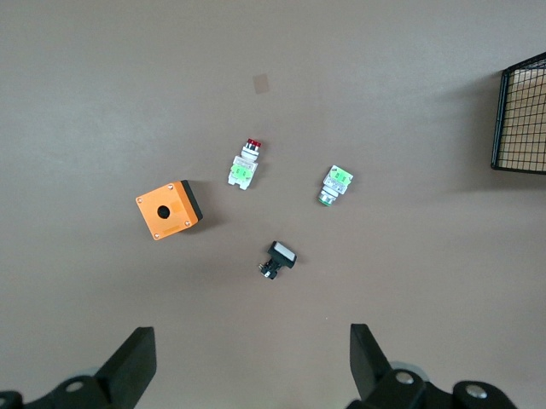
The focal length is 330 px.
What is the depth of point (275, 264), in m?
0.581
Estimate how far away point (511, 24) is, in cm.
50.2
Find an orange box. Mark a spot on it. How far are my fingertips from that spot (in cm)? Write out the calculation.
Where the fingertips would meet: pixel (254, 333), depth ~ 16.4 cm
Orange box: pixel (169, 209), depth ~ 53.1 cm
Forward = object depth - fingertip depth = 53.1 - 16.4 = 36.7 cm
Right of the fingertips ~ -16.0 cm
Down from the fingertips ~ -6.1 cm
Total distance = sqrt(forward**2 + right**2 + down**2) = sqrt(36.7**2 + (-16.0)**2 + (-6.1)**2) = 40.5 cm
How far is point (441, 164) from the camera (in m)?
0.546
